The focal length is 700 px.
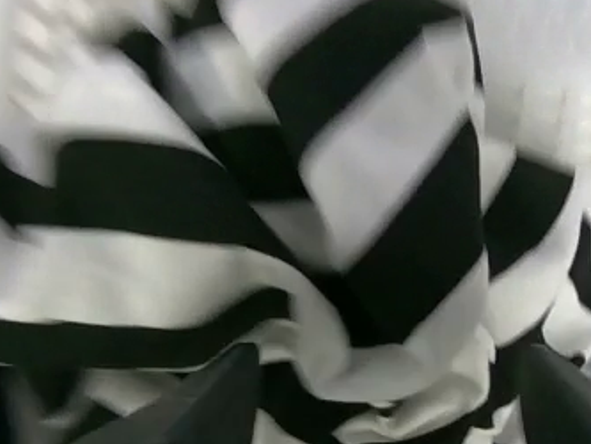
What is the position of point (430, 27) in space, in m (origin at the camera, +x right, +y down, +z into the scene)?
(0.030, -0.043, 0.156)

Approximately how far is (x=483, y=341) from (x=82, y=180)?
0.343 ft

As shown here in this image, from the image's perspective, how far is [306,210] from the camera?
0.480 feet

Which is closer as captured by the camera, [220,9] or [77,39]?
[220,9]

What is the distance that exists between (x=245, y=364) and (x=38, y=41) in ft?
0.378

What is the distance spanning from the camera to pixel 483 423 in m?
0.184

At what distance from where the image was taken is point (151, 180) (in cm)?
14.6

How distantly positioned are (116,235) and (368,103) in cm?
5.8

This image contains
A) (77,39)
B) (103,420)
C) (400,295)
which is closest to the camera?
(400,295)

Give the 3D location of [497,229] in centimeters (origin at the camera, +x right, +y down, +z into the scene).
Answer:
(5.6, 0.2, 18.9)

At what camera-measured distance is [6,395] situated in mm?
175

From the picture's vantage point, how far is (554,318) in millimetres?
206

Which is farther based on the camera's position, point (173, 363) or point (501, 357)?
point (501, 357)

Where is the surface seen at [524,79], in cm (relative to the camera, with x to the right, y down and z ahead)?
(8.7, -5.5, 26.0)

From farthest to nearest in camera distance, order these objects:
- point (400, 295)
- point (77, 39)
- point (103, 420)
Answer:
point (77, 39) → point (103, 420) → point (400, 295)

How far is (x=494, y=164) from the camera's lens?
202 mm

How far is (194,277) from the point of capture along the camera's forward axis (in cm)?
14.7

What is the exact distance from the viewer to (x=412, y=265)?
14.1cm

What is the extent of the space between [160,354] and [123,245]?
0.025 meters

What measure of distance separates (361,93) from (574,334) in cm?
12.0

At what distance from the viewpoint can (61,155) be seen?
15.5 centimetres

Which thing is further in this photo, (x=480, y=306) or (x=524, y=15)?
(x=524, y=15)

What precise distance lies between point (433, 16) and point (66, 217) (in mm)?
90
